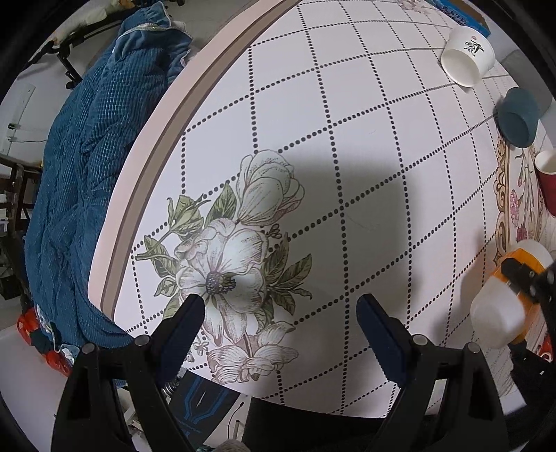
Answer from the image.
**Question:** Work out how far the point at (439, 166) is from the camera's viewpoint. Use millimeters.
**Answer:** about 145 mm

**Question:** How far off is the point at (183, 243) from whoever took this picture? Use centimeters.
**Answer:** about 14.9 cm

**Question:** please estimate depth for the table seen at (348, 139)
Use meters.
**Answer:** about 0.145 m

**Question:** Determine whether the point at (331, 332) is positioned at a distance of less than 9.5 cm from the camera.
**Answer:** no

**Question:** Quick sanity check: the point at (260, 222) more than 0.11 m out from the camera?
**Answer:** yes

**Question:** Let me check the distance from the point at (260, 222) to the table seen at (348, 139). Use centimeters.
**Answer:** about 9.2 cm

